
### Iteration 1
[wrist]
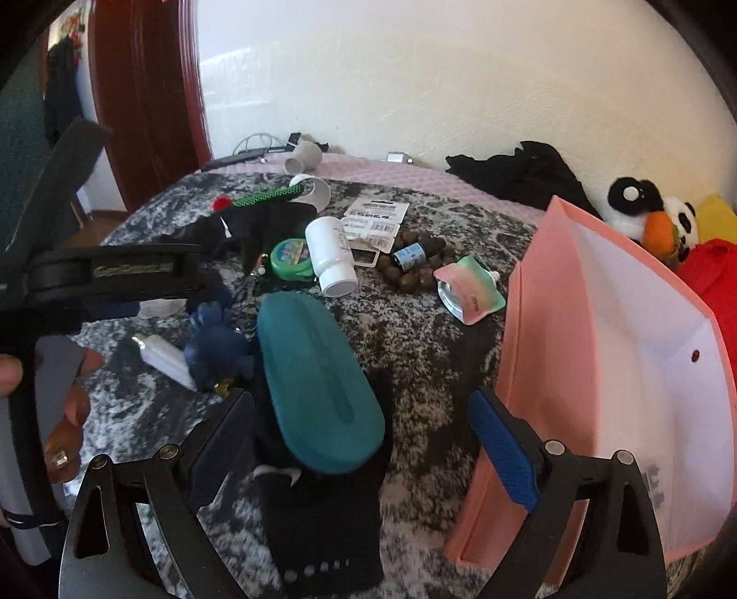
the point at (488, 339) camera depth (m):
0.254

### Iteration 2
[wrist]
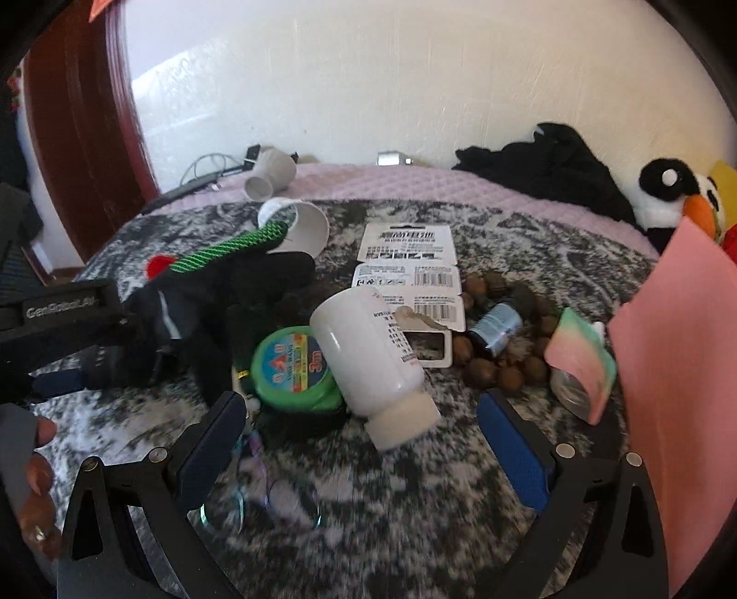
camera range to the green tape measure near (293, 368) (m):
0.152
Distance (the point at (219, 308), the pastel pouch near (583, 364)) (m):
0.238
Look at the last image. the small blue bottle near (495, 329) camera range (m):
0.161

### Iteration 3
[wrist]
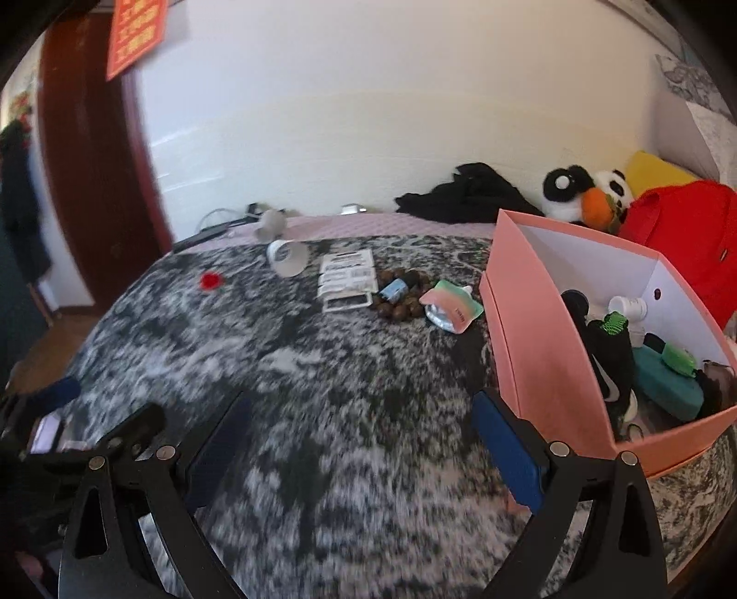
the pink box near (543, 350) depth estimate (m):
0.171
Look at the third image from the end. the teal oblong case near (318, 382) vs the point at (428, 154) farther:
point at (428, 154)
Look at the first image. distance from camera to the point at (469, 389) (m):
0.220
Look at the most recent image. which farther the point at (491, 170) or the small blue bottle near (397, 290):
point at (491, 170)
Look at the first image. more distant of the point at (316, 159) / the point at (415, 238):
point at (316, 159)
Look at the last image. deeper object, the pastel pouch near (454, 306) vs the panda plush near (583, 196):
panda plush
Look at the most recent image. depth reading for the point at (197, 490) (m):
0.060
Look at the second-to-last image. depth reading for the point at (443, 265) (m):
0.206
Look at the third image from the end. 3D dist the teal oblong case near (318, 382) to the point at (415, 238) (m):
0.231
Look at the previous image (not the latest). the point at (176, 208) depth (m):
0.359
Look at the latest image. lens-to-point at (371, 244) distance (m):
0.486
